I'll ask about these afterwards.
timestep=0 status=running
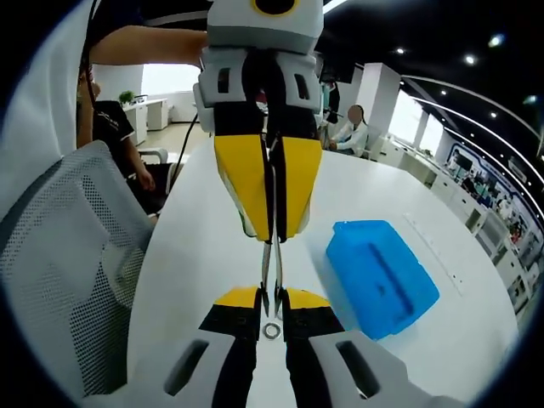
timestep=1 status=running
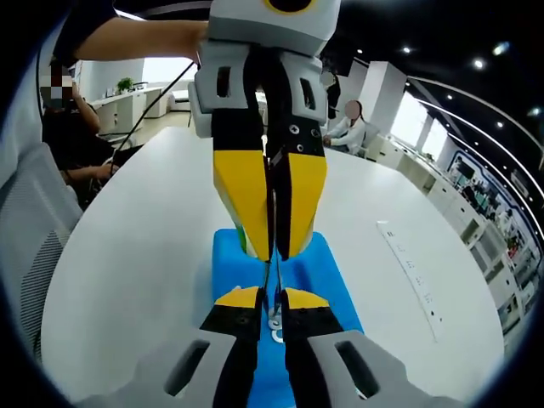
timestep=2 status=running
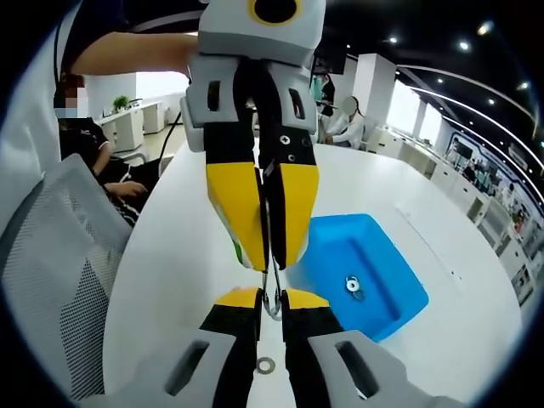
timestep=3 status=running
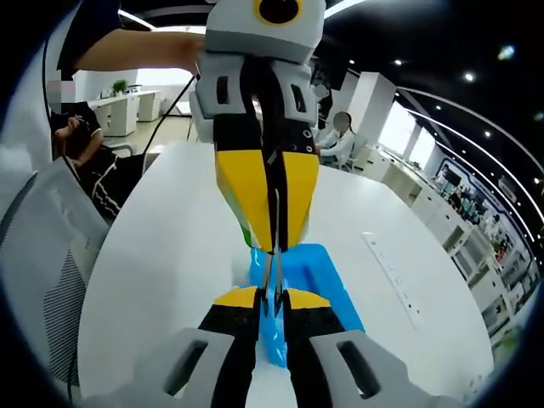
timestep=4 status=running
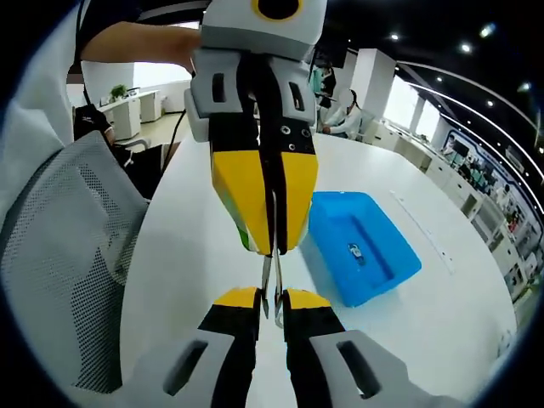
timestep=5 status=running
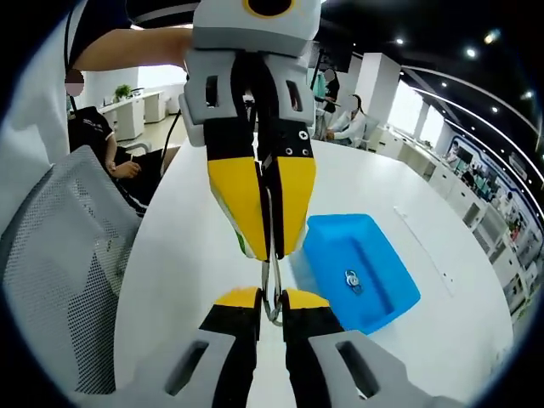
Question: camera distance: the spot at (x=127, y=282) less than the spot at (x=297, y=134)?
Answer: No.

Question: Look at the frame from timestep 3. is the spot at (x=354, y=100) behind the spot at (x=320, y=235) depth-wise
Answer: Yes.

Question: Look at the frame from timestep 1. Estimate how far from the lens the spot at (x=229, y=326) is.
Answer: Roughly 6.2 centimeters.

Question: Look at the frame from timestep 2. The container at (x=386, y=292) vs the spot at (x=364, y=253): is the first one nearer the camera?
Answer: Yes.

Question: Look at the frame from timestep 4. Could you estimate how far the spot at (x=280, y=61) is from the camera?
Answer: Roughly 9.4 centimeters.

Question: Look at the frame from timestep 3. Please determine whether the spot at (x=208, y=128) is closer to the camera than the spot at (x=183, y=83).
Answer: Yes.

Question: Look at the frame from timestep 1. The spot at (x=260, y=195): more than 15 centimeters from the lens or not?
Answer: No.

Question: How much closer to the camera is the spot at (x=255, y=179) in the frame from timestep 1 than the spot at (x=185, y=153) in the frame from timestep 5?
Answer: 36.9 centimeters.

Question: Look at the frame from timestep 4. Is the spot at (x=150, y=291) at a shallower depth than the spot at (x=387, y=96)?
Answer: Yes.

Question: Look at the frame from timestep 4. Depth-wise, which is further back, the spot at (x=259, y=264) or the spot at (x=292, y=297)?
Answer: The spot at (x=259, y=264).

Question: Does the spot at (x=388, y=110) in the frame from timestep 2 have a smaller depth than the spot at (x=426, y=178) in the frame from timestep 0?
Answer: No.

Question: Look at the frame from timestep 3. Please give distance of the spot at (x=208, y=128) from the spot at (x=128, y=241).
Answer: Roughly 27.0 centimeters.

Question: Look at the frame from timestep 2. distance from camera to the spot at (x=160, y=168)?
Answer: Roughly 73.8 centimeters.

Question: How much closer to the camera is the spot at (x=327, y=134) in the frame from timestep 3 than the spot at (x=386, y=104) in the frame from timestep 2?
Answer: 91.5 centimeters.

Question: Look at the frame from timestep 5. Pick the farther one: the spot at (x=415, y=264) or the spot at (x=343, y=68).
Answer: The spot at (x=343, y=68).

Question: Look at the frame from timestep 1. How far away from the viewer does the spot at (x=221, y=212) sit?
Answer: Roughly 27.0 centimeters.

